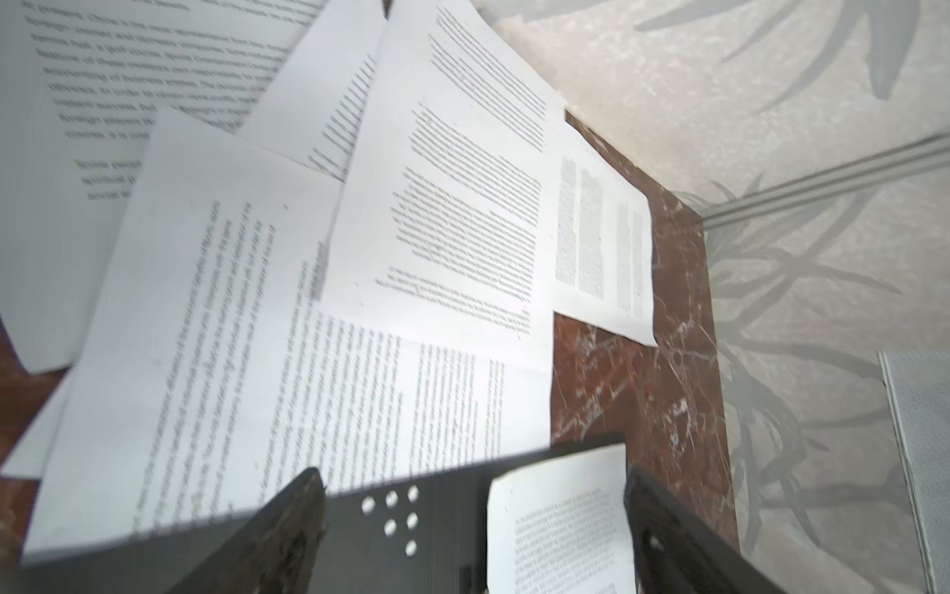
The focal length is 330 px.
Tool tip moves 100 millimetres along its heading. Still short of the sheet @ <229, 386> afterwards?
No.
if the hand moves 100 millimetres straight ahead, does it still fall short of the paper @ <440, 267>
Yes.
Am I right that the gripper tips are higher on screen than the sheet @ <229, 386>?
No.
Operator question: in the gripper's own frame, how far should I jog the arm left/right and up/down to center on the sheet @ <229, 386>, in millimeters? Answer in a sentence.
In the gripper frame, pointing the fingers straight at the sheet @ <229, 386> calls for a shift of 118 millimetres left and 22 millimetres down.
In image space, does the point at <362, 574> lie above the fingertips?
No.
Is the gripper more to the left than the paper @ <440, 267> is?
No.
